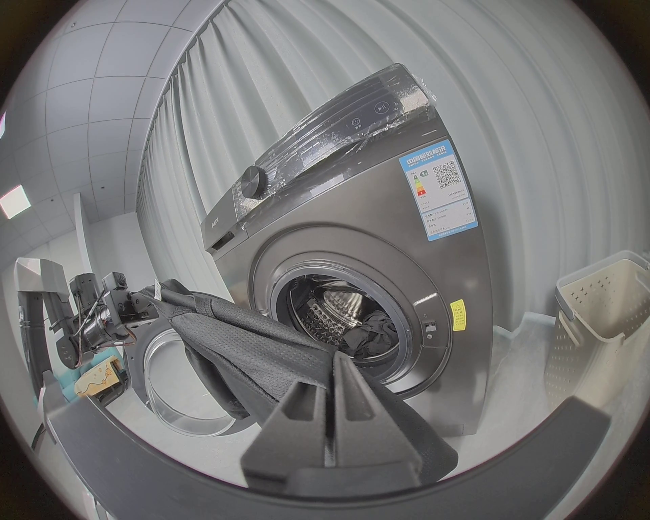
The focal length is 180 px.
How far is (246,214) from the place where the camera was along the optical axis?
0.325m

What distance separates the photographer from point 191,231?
1.307 m

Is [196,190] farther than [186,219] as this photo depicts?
No

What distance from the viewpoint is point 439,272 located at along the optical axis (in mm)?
216

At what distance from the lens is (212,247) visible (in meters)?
0.436

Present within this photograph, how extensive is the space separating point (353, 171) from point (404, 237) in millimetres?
112

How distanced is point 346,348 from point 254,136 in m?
1.047

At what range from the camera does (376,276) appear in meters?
0.272

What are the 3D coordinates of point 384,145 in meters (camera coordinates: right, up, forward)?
(0.074, 0.144, 0.192)

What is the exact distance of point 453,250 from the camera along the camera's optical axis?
197mm

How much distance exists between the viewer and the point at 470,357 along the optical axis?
224mm

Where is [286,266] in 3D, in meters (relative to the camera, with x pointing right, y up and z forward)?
(-0.080, -0.013, 0.351)

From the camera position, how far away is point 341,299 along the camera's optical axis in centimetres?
69.8

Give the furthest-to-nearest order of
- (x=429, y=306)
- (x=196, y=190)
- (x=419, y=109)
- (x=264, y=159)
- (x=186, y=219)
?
(x=186, y=219) → (x=196, y=190) → (x=264, y=159) → (x=429, y=306) → (x=419, y=109)

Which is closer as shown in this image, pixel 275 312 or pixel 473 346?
pixel 473 346

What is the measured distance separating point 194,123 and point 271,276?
4.818ft

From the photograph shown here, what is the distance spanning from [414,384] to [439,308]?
0.203 m

